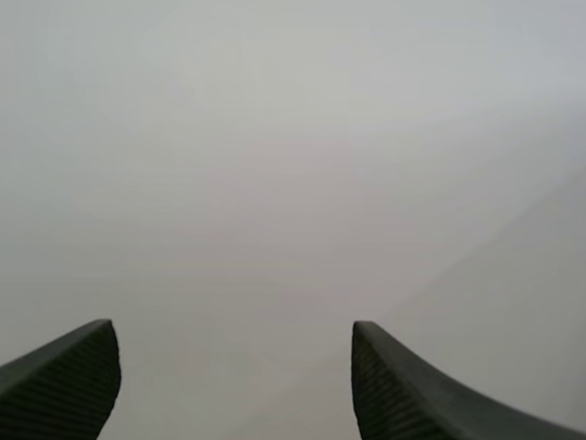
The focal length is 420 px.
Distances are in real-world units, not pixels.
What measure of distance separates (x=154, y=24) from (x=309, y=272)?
218 mm

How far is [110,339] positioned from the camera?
0.109 meters

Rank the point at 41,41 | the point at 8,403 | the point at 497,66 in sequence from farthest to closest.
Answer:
the point at 497,66, the point at 41,41, the point at 8,403

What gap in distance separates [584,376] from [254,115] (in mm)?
363

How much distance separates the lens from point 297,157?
1.067ft

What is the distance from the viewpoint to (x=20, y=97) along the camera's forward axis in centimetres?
29.4

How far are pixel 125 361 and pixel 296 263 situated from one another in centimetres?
15.6

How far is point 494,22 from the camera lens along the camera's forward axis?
0.331 m

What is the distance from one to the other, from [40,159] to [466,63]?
331 millimetres

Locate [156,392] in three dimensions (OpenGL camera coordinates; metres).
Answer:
(-0.110, -0.139, -0.332)

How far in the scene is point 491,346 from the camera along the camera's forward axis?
361mm

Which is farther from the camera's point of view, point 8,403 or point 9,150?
point 9,150

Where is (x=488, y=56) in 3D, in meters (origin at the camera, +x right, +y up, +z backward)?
(0.153, 0.128, -0.333)

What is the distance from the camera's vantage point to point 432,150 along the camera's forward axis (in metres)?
0.336

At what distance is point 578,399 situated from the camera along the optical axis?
0.376 meters

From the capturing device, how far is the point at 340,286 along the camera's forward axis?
341 millimetres

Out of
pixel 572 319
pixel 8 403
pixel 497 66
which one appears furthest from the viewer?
pixel 572 319

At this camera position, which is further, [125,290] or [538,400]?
[538,400]

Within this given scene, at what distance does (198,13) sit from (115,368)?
0.271 metres

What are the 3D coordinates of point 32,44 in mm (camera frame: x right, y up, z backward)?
(-184, 124, -291)

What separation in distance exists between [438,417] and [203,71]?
29.5 centimetres

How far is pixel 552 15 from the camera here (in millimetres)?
335

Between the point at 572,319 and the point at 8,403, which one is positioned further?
the point at 572,319
